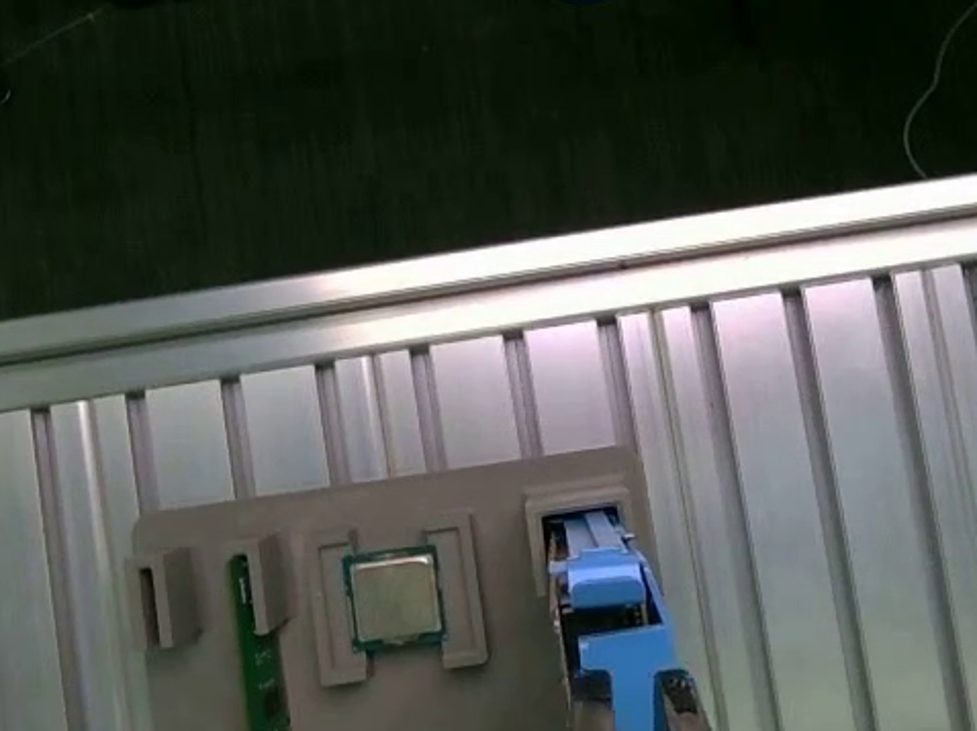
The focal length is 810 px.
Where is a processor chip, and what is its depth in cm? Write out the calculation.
Location: (393, 591)
Edges: (389, 552), (399, 645)
Apparent span = sqrt((399 - 389)**2 + (645 - 552)**2) = 94 px
Real span ~ 3.6 cm
Distance = focal length * real span / apparent span = 810 * 3.6 / 94 = 31.0 cm
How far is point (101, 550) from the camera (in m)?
0.326
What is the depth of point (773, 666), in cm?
33.2
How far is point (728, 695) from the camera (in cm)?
33.2
